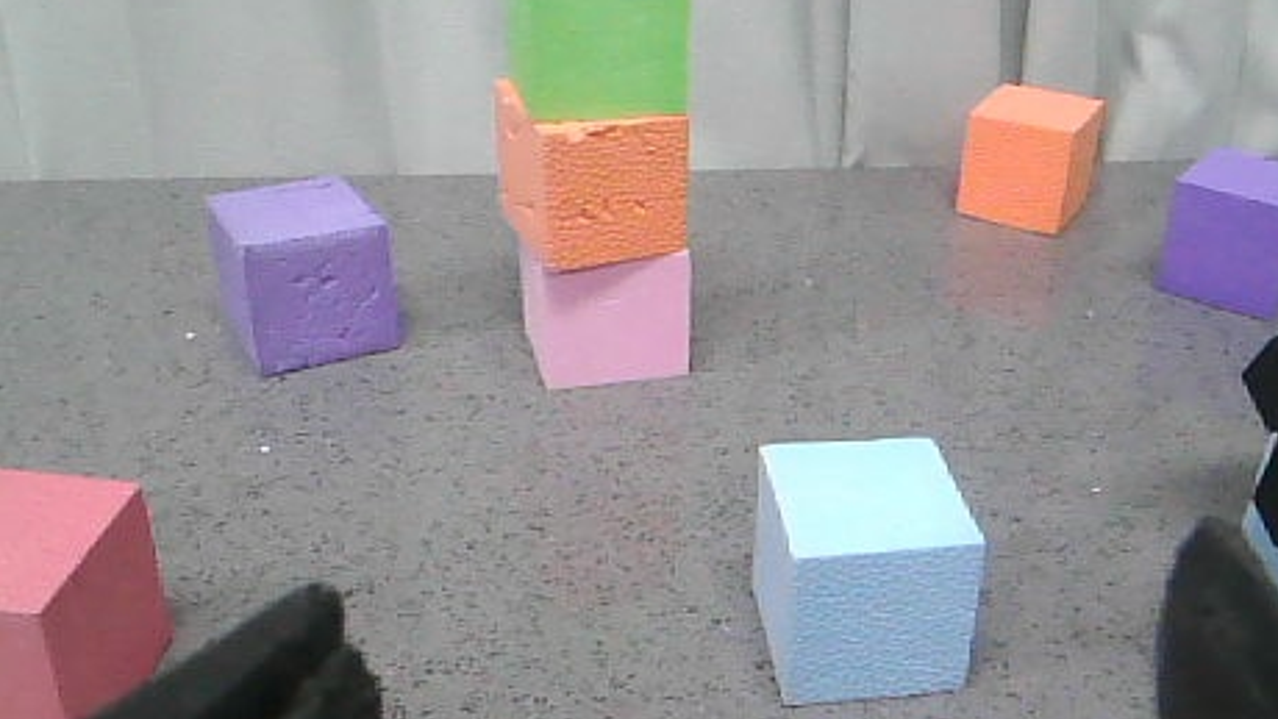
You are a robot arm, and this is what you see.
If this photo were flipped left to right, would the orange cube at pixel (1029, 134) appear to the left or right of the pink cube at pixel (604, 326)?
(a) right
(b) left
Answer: b
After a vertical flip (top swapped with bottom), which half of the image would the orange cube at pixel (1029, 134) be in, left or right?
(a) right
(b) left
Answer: a
